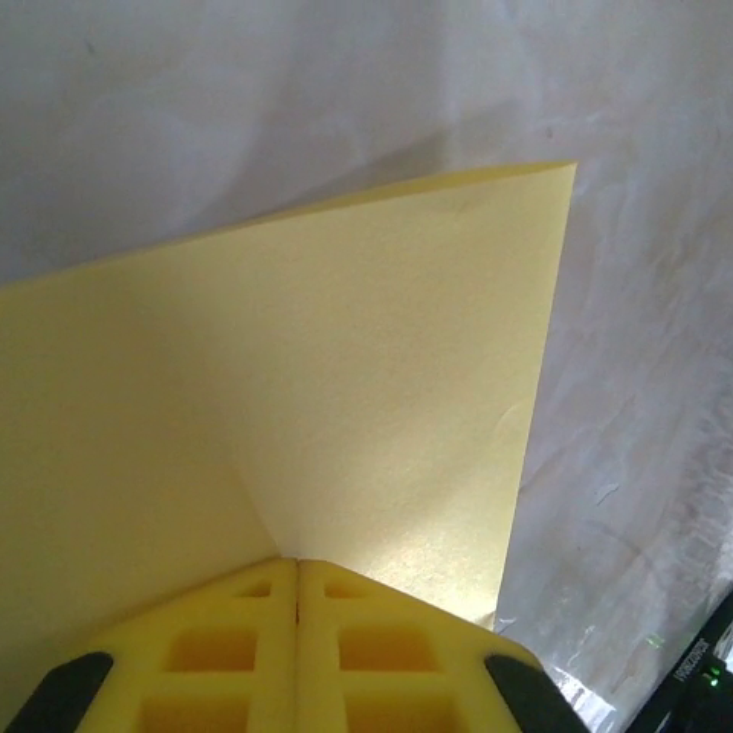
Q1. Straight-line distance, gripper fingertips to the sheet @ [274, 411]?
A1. The distance separating the sheet @ [274, 411] from the fingertips is 3 centimeters.

